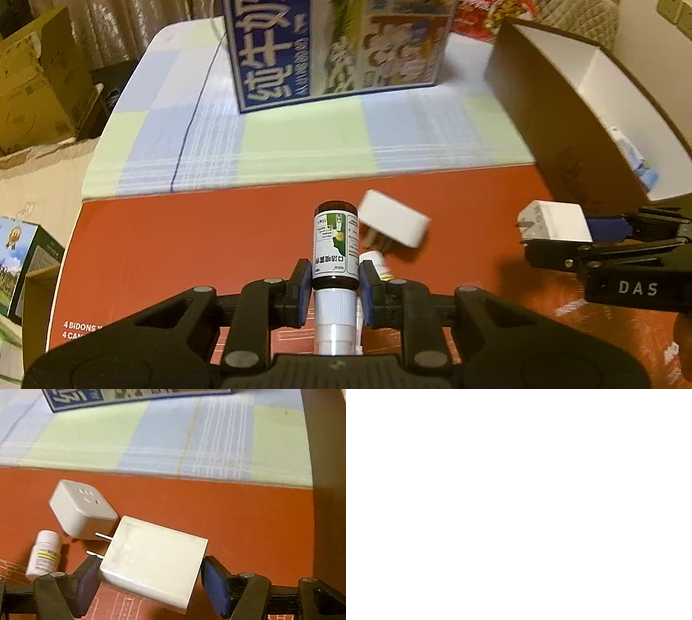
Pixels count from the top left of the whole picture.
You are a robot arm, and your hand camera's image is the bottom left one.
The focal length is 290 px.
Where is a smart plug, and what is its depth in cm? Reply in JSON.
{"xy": [82, 509], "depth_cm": 23.9}
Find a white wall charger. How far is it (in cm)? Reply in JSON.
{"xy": [154, 560], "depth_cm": 12.9}
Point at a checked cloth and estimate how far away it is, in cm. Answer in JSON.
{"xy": [152, 434], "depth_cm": 35.3}
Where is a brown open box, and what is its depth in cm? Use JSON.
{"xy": [333, 457], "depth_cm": 19.1}
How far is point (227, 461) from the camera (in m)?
0.306
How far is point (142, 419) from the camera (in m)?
0.377
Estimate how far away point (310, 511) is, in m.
0.250
